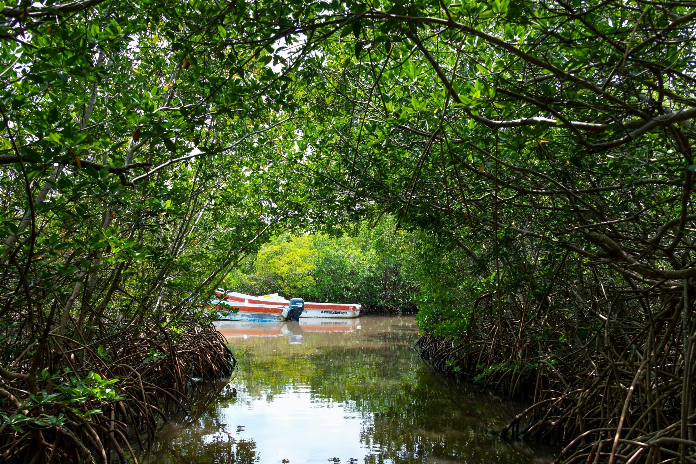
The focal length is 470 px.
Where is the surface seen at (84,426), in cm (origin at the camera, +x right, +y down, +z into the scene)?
(-188, 138, 337)

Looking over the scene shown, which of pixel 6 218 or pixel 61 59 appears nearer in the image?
pixel 61 59

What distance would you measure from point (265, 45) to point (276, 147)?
3870 mm

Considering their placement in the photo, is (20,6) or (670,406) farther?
(670,406)

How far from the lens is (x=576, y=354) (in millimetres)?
4816

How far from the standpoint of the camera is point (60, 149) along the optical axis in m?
2.19

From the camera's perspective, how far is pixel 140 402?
4535 millimetres

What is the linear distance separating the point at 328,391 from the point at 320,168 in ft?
11.4

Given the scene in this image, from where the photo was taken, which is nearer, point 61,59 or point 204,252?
point 61,59

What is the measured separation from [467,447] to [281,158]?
3.91 metres

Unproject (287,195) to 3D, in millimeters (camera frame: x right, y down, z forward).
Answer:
(-776, -474, 6078)

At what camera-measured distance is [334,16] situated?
6.58 ft

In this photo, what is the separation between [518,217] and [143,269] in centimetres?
442

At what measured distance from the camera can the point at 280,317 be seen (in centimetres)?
1912

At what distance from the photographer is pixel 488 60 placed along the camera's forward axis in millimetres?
3281

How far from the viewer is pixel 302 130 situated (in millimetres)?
5324

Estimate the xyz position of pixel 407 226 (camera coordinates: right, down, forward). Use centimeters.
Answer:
(73, -6, 580)

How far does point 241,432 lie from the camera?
522 cm

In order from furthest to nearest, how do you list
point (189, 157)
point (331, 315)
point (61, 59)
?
point (331, 315) → point (189, 157) → point (61, 59)

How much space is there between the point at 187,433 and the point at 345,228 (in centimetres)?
319

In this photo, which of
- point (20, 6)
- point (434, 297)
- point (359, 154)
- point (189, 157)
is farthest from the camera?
point (434, 297)

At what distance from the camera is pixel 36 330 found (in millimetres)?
3709

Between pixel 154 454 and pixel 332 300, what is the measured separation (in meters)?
19.3
